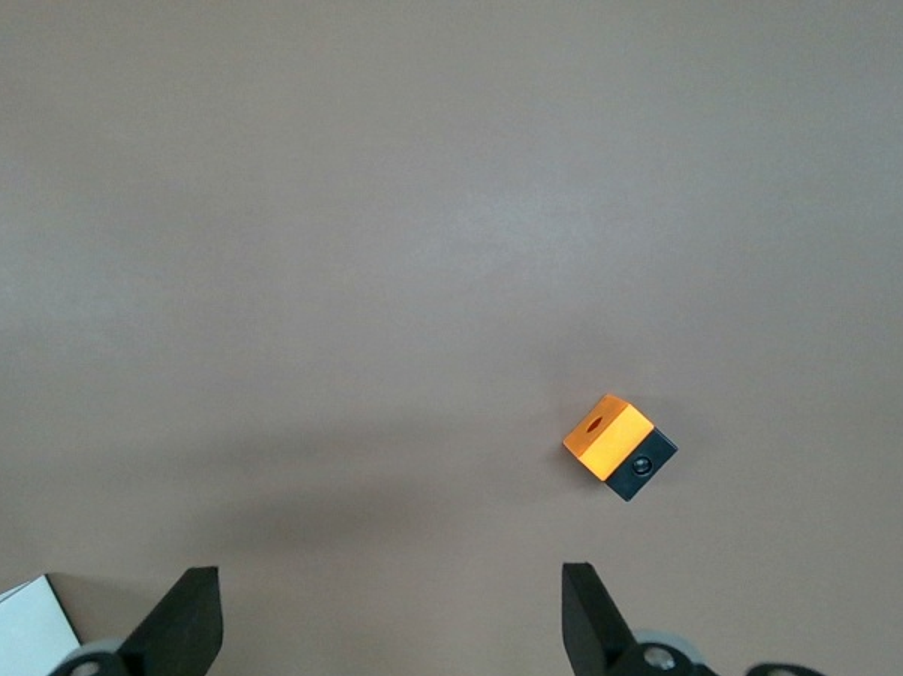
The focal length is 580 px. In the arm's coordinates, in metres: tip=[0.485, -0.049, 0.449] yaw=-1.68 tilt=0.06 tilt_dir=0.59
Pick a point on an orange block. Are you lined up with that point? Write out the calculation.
Orange block: at (607, 433)
Spot straight below the gripper: (432, 388)
Gap right in the image ≈ 0.165 m
Gap up in the image ≈ -0.035 m
Image right, in the arm's axes = (cos(yaw), sin(yaw)) = (cos(-1.68), sin(-1.68)) = (-0.109, -0.994)
Image up, in the arm's axes = (-sin(yaw), cos(yaw)) = (0.994, -0.109)
Move = gap right × image right + gap up × image up = 0.165 × (-0.109, -0.994) + (-0.035) × (0.994, -0.109) = (-0.053, -0.160) m
Target = tip + move = (0.485, -0.049) + (-0.053, -0.160) = (0.432, -0.209) m
Distance to move = √((-0.053)² + (-0.160)²) = 0.169 m
Lined up (within 0.02 m)? 0.169 ≥ 0.02, so no
